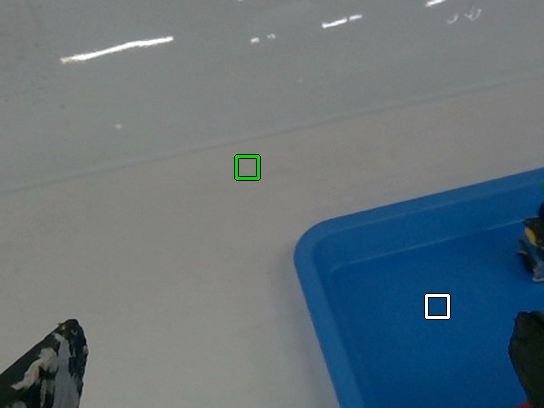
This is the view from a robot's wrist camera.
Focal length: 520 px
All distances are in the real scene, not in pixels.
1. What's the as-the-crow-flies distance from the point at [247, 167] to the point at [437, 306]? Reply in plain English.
Best guess: 0.218 m.
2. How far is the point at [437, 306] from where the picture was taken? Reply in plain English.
0.353 m.
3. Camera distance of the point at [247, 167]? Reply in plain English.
Depth: 0.488 m.
